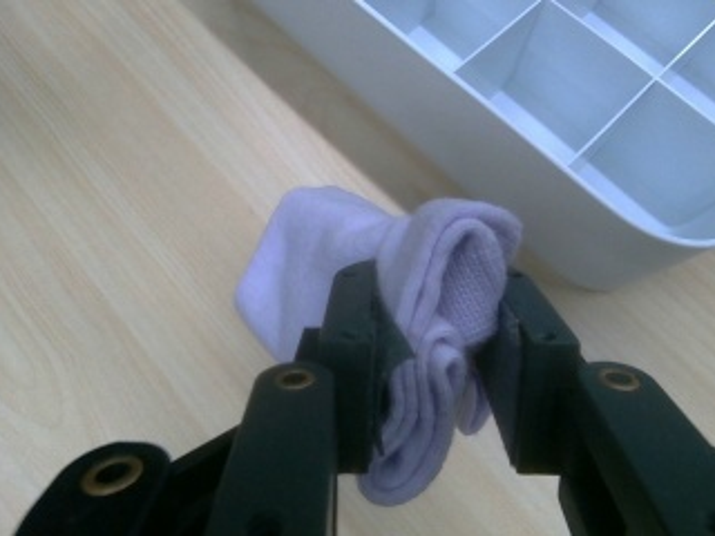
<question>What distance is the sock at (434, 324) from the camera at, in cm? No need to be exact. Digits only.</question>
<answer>9</answer>
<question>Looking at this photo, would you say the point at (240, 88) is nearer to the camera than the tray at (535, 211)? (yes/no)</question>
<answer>no</answer>
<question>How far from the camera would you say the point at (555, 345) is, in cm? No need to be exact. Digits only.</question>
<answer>7</answer>
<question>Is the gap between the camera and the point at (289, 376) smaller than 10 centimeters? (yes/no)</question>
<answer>yes</answer>
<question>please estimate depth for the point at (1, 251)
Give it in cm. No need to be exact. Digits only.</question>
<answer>25</answer>
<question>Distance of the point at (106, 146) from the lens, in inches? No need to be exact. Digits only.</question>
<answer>10</answer>
